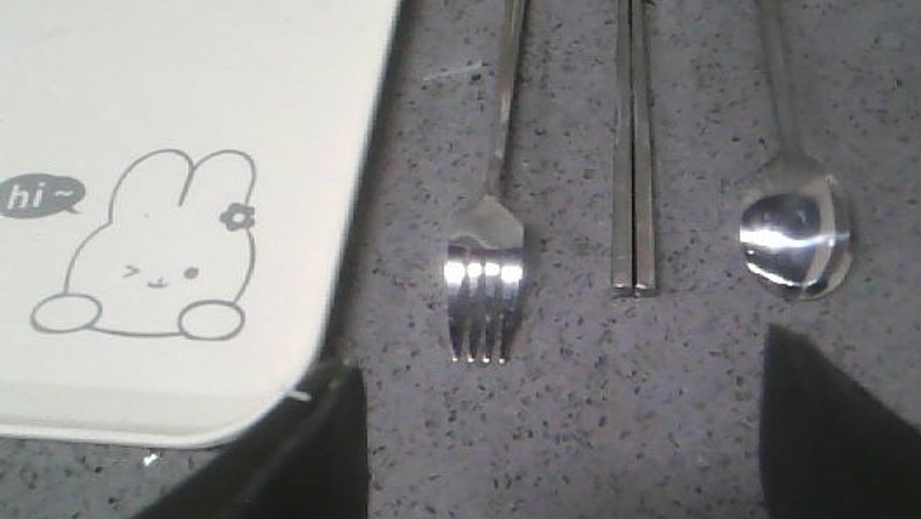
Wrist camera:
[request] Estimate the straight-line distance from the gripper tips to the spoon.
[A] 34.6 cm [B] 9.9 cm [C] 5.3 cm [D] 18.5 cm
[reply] [D] 18.5 cm
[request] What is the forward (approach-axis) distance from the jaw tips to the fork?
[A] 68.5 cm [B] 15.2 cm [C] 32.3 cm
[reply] [B] 15.2 cm
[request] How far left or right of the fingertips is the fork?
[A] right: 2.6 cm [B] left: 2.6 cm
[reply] [B] left: 2.6 cm
